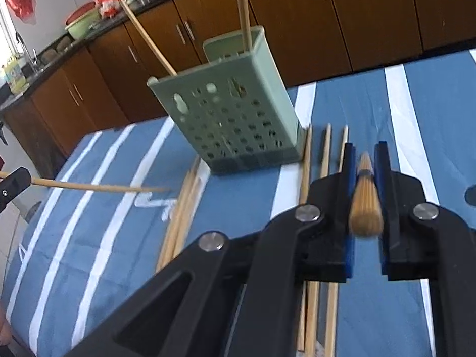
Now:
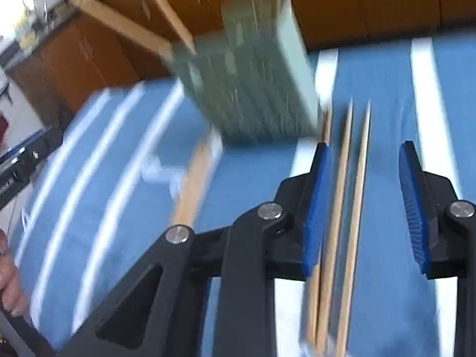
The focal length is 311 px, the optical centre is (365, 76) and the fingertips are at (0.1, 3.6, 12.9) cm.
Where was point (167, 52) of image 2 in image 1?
[152, 81]
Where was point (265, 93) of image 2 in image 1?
[246, 119]
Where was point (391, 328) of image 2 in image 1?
[379, 330]
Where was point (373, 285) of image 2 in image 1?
[358, 290]
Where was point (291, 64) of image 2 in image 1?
[269, 90]
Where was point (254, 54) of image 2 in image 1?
[233, 81]
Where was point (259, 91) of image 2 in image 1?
[241, 117]
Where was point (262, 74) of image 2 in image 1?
[242, 100]
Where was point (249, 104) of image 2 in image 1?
[232, 130]
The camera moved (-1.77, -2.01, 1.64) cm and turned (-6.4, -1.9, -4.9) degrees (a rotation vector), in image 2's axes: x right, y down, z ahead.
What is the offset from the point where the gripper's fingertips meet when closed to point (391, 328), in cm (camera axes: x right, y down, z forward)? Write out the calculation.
Match in image 1: (379, 330)
Lens distortion: too large to triangulate
Depth ≈ 17.1 cm
Right of the camera ≈ 1.9 cm
Down from the camera ≈ 18.4 cm
Offset = (right, down, depth) - fingertips = (1.9, 18.4, 17.1) - (0.1, 3.6, 12.9) = (1.8, 14.8, 4.2) cm
Would the fingertips close on that exact spot? no
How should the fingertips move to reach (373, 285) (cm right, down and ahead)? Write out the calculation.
Match in image 1: (358, 290)
Lens distortion: large, but it has little effect on this depth
Corrected for the turn = (358, 290) rotated by (6.4, 1.9, 4.9) degrees = (353, 241)
Parallax in y = 241 - 285 = -44 px
Pixels from centre = 241 - 76 = 165 px
Depth = (focal length * move down - pixels from centre * move ahead) / parallax = (311 * (-2.01) - 165 * 1.64) / (-44) = (-625.11 - 270.6) / (-44) = -895.71 / (-44) = 20.4 cm
Right of the camera ≈ 0.7 cm
Down from the camera ≈ 16.4 cm
Offset = (right, down, depth) - fingertips = (0.7, 16.4, 20.4) - (0.1, 3.6, 12.9) = (0.6, 12.8, 7.5) cm
Would the fingertips close on that exact spot? no
